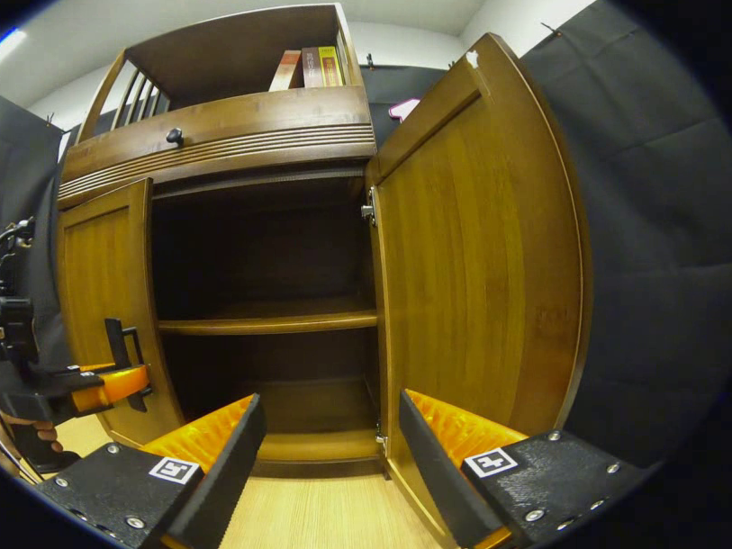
[request] Which one is farther, camera-wise: the surface at (254, 120) or the surface at (448, 380)?
A. the surface at (254, 120)
B. the surface at (448, 380)
[reply] A
[request] which one closer to camera, the surface at (220, 153) or the surface at (465, 302)?
A. the surface at (220, 153)
B. the surface at (465, 302)
[reply] B
[request] Please tell me the depth of the surface at (288, 149) as seen from the camera.
A. 60 cm
B. 33 cm
C. 111 cm
[reply] B
[request] Please determine how far apart the surface at (465, 302) and the surface at (254, 120) are.
A. 37 cm
B. 23 cm
[reply] A
[request] What distance is the surface at (305, 105) from the camera at?
A. 99 cm
B. 34 cm
C. 48 cm
D. 69 cm
[reply] B
[request] Is the surface at (499, 319) less than 11 cm out from the lens?
A. Yes
B. No
[reply] B
